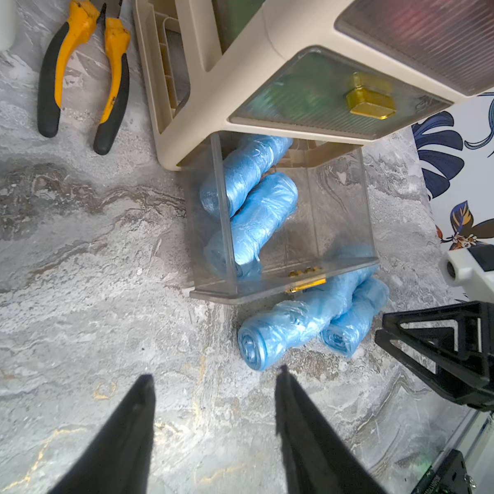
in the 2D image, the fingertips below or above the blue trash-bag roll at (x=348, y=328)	below
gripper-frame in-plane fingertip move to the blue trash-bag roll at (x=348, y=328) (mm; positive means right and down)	(+135, +121)
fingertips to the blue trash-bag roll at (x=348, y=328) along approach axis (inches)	6.0
